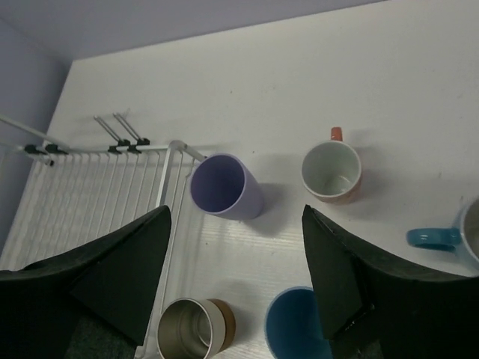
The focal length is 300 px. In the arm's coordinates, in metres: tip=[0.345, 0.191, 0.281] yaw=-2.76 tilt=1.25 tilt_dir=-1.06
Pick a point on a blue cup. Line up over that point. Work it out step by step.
Blue cup: pixel (293, 330)
Going straight down, the gripper lands at: (322, 258)
Offset right in the picture: about -0.032 m
Offset up in the picture: about -0.083 m
Picture right, in the arm's axes = (cos(yaw), sin(yaw)) = (cos(-2.76), sin(-2.76)) = (-0.928, -0.372)
Picture up, in the arm's axes = (-sin(yaw), cos(yaw)) = (0.372, -0.928)
Move = offset right * picture right + offset up * picture up = -0.032 * (-0.928, -0.372) + (-0.083) * (0.372, -0.928) = (-0.001, 0.089) m
New position = tip + move = (0.345, 0.191) + (-0.001, 0.089) = (0.344, 0.280) m
Distance to move = sqrt((-0.001)^2 + 0.089^2) = 0.089 m
Lined up before the move (within 0.02 m)? 0.089 >= 0.02, so no
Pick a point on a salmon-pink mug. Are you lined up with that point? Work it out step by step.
Salmon-pink mug: pixel (331, 170)
Going straight down, the gripper lands at: (322, 258)
Offset right in the picture: about 0.026 m
Offset up in the picture: about 0.109 m
Picture right, in the arm's axes = (cos(yaw), sin(yaw)) = (cos(-2.76), sin(-2.76)) = (-0.928, -0.372)
Picture up, in the arm's axes = (-sin(yaw), cos(yaw)) = (0.372, -0.928)
Move = offset right * picture right + offset up * picture up = 0.026 * (-0.928, -0.372) + 0.109 * (0.372, -0.928) = (0.016, -0.111) m
New position = tip + move = (0.345, 0.191) + (0.016, -0.111) = (0.361, 0.080) m
Distance to move = sqrt(0.016^2 + (-0.111)^2) = 0.112 m
Lined up (within 0.02 m)? 0.112 >= 0.02, so no
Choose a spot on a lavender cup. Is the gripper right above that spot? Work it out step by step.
Lavender cup: pixel (225, 190)
Going straight down, the gripper lands at: (322, 258)
Offset right in the picture: about -0.124 m
Offset up in the picture: about 0.096 m
Picture right, in the arm's axes = (cos(yaw), sin(yaw)) = (cos(-2.76), sin(-2.76)) = (-0.928, -0.372)
Picture up, in the arm's axes = (-sin(yaw), cos(yaw)) = (0.372, -0.928)
Move = offset right * picture right + offset up * picture up = -0.124 * (-0.928, -0.372) + 0.096 * (0.372, -0.928) = (0.151, -0.043) m
New position = tip + move = (0.345, 0.191) + (0.151, -0.043) = (0.496, 0.148) m
Distance to move = sqrt(0.151^2 + (-0.043)^2) = 0.157 m
Lined up (within 0.02 m)? 0.157 >= 0.02, so no
